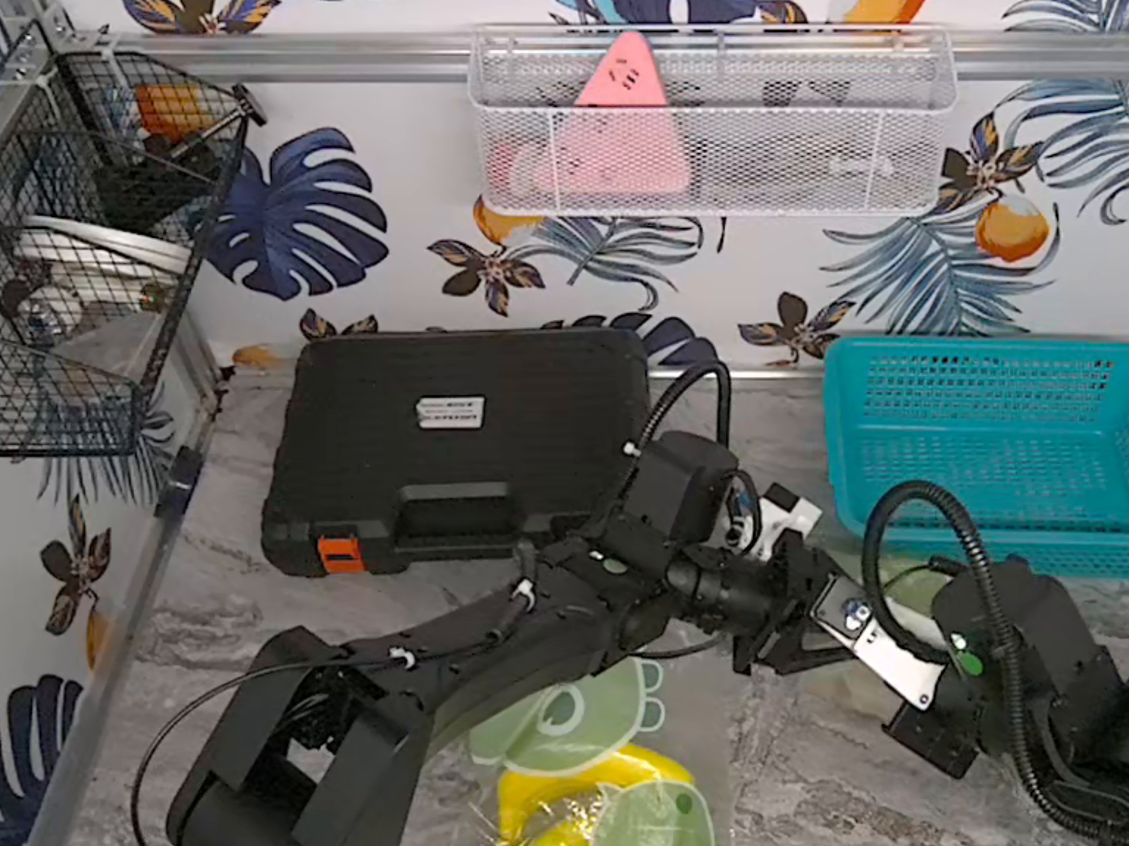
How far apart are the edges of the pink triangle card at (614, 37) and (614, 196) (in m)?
0.128
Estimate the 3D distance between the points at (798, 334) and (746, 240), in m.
0.156
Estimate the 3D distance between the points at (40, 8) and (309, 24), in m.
0.215
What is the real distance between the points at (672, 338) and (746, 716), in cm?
46.8
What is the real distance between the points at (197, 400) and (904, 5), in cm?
86.6
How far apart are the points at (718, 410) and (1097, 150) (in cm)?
51.2
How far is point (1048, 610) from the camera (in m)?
0.551
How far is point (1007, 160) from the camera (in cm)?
106.1
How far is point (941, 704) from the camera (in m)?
0.655
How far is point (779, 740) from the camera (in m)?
0.964
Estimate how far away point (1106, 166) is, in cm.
106.7
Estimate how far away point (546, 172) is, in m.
0.911
